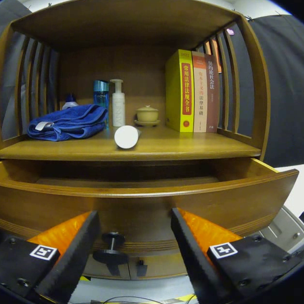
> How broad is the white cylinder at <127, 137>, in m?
0.036
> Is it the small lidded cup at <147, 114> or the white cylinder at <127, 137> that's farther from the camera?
small lidded cup
